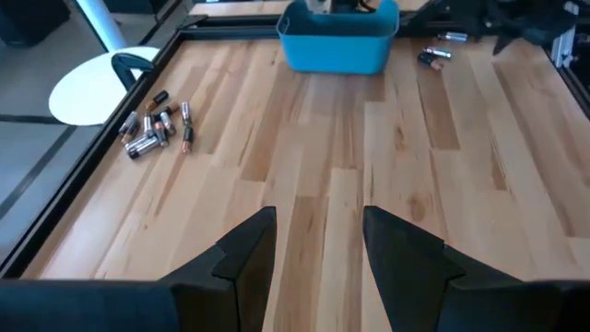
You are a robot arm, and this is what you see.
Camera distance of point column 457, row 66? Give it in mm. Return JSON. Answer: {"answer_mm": 528}
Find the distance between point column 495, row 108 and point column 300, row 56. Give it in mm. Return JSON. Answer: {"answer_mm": 327}
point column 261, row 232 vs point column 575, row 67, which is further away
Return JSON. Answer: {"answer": "point column 575, row 67"}
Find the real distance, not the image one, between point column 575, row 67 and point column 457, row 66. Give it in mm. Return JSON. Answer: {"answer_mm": 187}
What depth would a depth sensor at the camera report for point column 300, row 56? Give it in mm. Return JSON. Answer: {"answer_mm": 530}
